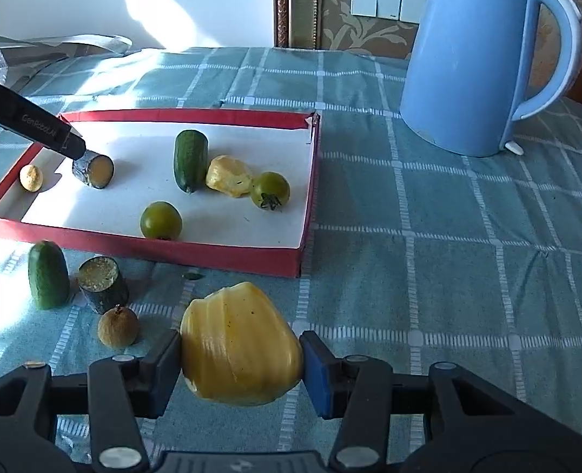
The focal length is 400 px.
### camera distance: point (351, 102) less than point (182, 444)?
No.

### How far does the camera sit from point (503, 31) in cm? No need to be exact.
34 cm.

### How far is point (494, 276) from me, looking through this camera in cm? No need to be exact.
33 cm.

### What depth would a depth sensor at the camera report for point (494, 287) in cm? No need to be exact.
32 cm.

